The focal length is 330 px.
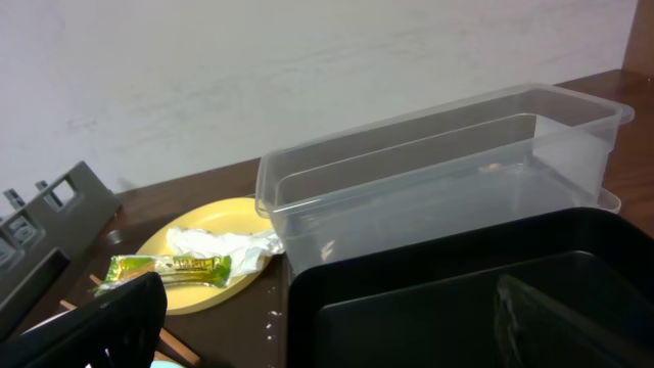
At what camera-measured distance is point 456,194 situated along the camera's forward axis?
0.928ft

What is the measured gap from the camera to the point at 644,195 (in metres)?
0.324

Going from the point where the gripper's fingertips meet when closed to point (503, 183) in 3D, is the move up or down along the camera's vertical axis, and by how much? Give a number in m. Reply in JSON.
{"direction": "up", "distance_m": 0.034}

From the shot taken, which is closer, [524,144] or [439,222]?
[524,144]

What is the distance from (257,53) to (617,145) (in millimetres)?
519

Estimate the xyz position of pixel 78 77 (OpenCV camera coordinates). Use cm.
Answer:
(-40.7, -17.5, 54.4)

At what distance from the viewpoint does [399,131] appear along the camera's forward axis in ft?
1.272

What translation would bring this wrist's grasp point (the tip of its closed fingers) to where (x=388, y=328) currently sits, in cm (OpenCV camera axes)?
(5.2, 8.3, 17.1)

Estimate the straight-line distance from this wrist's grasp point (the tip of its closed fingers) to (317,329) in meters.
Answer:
0.206

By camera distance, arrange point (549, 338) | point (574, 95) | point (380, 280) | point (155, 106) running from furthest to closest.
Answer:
point (155, 106)
point (574, 95)
point (380, 280)
point (549, 338)

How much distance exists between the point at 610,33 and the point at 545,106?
0.365m

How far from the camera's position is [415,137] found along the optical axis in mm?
393

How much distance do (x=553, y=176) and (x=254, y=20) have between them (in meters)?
0.461

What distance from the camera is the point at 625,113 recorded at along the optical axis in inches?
10.22

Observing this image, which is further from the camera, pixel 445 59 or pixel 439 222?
pixel 445 59

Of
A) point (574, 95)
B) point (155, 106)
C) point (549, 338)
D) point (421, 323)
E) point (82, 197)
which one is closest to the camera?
point (549, 338)

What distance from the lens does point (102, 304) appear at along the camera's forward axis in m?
0.072

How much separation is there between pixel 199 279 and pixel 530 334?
328 millimetres

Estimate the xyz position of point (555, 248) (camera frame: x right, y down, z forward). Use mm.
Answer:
(199, 57, 283)

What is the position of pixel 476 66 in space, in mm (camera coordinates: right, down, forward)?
(265, -201, 572)

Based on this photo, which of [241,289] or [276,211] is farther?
[241,289]

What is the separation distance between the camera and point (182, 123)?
58.9 cm

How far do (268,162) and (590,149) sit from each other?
0.292 m

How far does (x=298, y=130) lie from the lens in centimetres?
60.8

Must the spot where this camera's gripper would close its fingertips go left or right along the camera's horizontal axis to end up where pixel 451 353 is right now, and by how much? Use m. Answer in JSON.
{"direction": "right", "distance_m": 0.092}

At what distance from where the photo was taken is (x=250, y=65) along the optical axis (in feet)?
1.809

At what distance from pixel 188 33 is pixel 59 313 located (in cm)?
42.3
